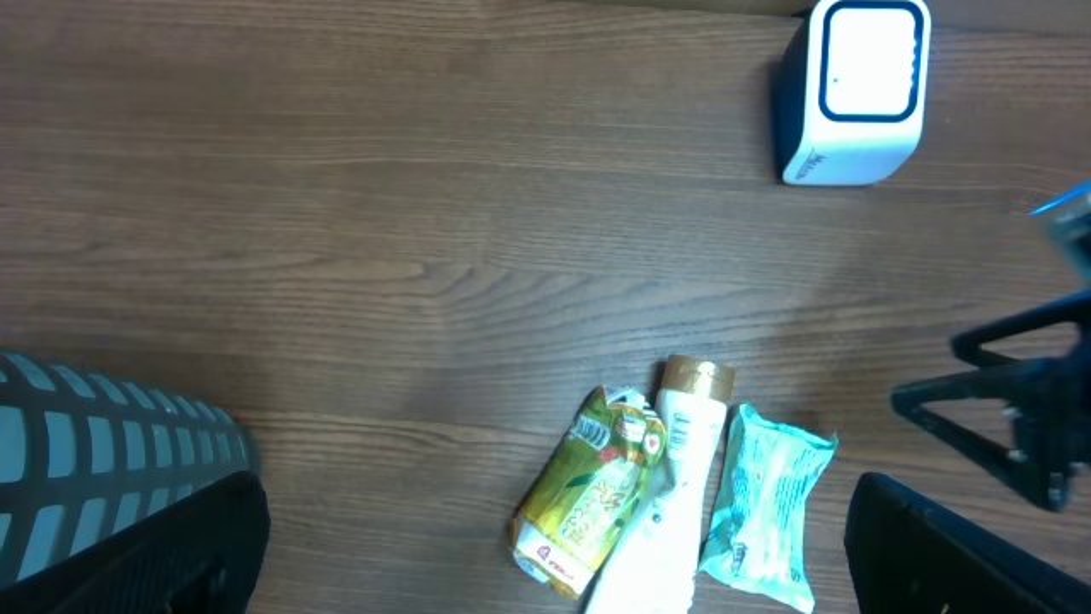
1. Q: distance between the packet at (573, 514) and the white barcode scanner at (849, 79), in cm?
Close to 36.4 cm.
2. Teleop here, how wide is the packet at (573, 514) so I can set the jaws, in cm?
6.5 cm
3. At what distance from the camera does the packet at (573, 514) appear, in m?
I'd say 0.360 m.
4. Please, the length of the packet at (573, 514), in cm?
I'd put the packet at (573, 514) at 13.7 cm.
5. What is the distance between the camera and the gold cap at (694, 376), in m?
I'd estimate 0.377 m.
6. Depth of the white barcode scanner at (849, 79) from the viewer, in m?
0.399 m.
